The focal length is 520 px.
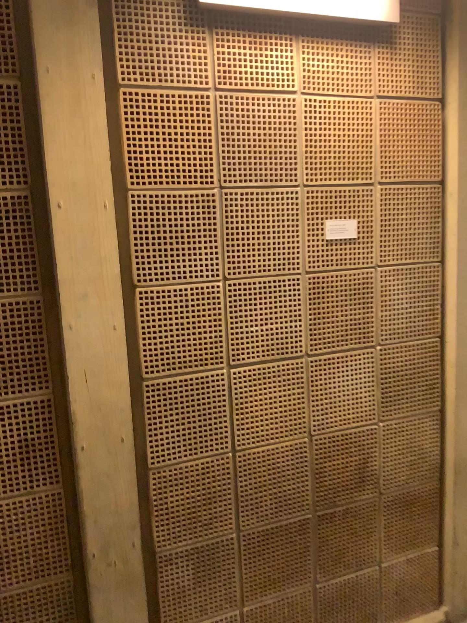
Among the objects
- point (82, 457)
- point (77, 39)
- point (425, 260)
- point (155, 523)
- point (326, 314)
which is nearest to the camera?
point (77, 39)

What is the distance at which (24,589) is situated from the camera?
53.0 inches

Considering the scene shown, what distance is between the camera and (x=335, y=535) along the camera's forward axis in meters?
1.69

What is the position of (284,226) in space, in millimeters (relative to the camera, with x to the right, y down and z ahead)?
(145, -242, 1499)

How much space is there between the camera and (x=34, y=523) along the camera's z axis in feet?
4.39

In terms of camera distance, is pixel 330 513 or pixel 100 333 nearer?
pixel 100 333

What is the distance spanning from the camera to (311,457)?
63.8 inches

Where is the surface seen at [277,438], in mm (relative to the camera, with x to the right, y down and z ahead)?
(130, 389, 1568)

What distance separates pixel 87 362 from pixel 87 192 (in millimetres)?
424

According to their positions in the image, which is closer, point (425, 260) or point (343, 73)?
point (343, 73)

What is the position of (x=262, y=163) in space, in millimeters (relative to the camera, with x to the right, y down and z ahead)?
(79, -411, 1450)

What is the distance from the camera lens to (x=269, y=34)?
1.41m

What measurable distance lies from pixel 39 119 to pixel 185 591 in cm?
135

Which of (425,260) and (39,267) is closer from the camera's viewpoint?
(39,267)

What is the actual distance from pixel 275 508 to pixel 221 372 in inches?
18.8

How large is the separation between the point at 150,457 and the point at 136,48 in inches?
42.4

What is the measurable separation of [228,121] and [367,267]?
0.61 meters

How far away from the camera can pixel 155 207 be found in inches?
53.7

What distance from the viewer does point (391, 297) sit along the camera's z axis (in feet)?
5.44

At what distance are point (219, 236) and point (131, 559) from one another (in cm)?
92

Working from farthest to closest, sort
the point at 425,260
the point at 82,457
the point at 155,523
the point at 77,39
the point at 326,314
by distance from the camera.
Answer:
the point at 425,260 > the point at 326,314 > the point at 155,523 > the point at 82,457 > the point at 77,39

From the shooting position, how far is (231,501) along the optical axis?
1.54m

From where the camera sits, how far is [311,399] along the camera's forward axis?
1596 millimetres
